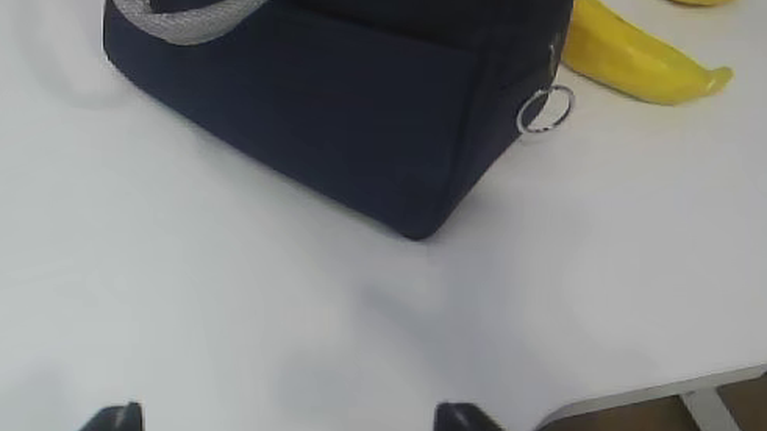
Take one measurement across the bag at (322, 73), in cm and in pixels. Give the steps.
Actual span ≈ 21.3 cm
Opposite edges: (125, 73), (553, 73)
Span in the image = 553 - 125 = 428 px
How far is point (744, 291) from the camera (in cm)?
36.2
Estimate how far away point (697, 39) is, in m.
0.485
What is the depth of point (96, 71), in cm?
42.3
